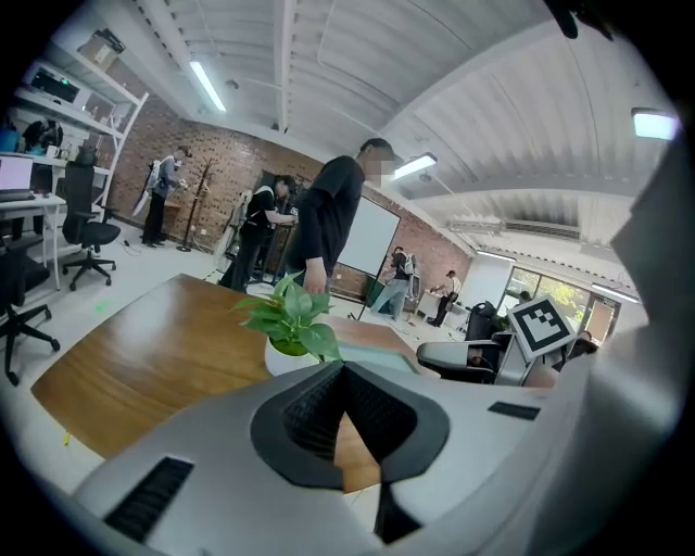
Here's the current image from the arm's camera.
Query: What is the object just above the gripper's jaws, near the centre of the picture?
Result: A green potted plant
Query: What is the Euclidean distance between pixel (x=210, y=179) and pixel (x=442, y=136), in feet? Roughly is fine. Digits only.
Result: 13
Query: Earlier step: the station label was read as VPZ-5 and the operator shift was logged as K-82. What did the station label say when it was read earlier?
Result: The station label said VPZ-5.
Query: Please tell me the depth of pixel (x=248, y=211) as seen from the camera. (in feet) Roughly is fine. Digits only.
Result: 5
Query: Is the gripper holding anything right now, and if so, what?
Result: No, it's holding nothing
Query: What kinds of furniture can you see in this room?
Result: Tables, office chairs and shelves
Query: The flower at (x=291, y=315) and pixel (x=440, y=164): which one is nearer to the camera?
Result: flower at (x=291, y=315)
